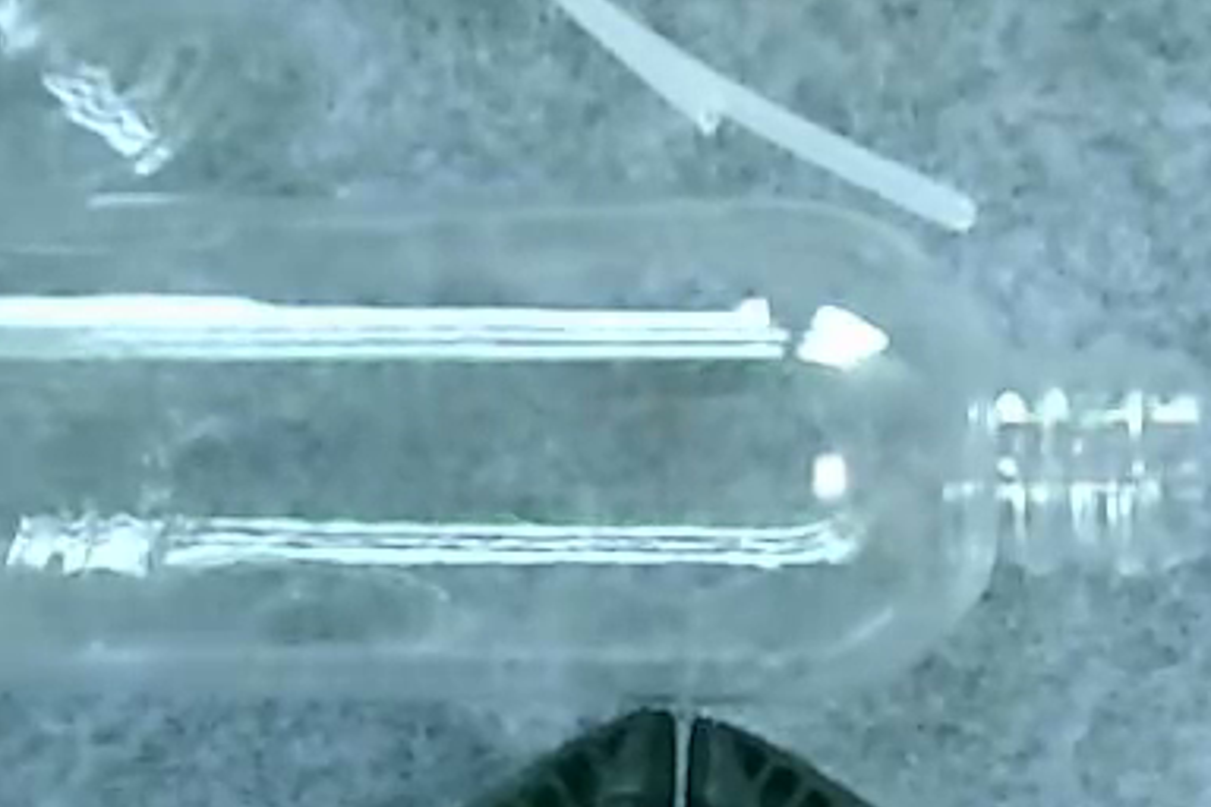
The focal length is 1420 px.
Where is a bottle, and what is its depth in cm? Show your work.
Pixel: (121, 442)
Edge pixels: (465, 694), (467, 212)
Apparent span = sqrt((467 - 465)^2 + (694 - 212)^2) = 482 px
Real span ≈ 4.8 cm
Distance = focal length * real span / apparent span = 1420 * 4.8 / 482 = 14.1 cm
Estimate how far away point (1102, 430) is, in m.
0.14
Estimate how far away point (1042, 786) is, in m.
0.13
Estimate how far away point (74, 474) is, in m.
0.13
